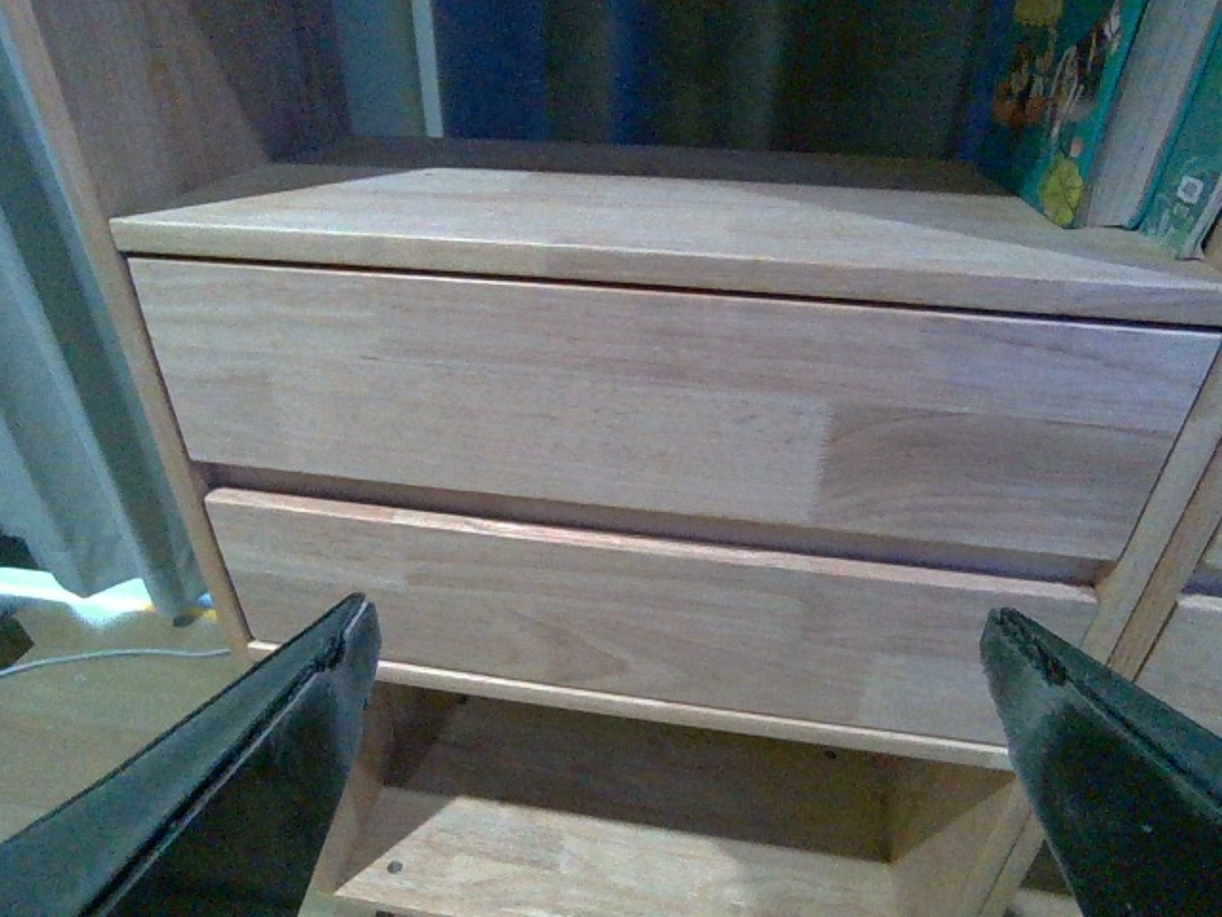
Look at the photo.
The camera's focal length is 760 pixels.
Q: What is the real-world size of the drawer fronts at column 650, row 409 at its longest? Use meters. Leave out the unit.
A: 0.538
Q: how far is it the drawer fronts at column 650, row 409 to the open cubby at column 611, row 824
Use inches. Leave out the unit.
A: 22.0
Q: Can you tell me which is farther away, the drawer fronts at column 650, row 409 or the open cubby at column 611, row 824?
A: open cubby
